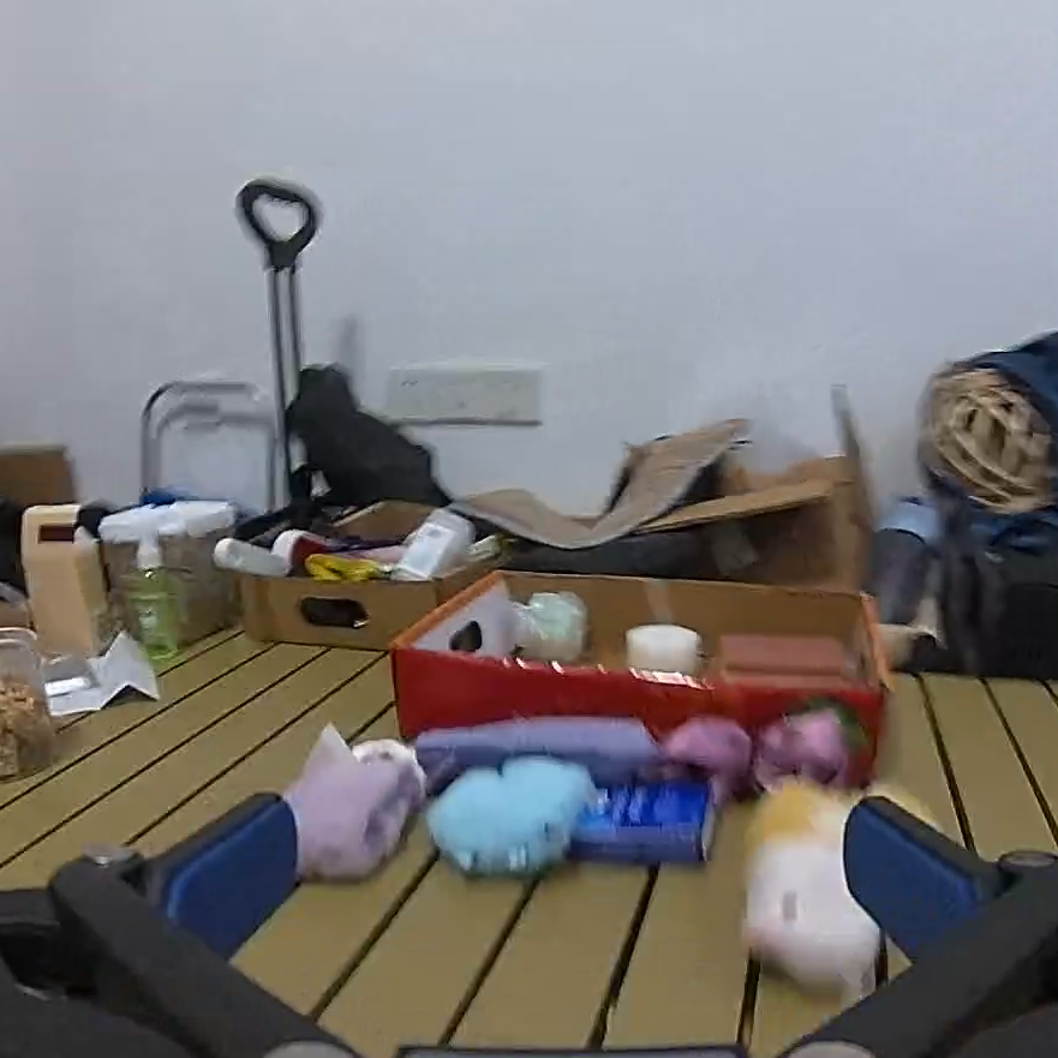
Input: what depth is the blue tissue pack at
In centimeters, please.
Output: 45.9
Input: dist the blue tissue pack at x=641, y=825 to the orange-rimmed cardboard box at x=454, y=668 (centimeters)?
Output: 18.5
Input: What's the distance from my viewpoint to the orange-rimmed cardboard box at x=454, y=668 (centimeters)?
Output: 58.5
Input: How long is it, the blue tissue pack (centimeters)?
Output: 7.4
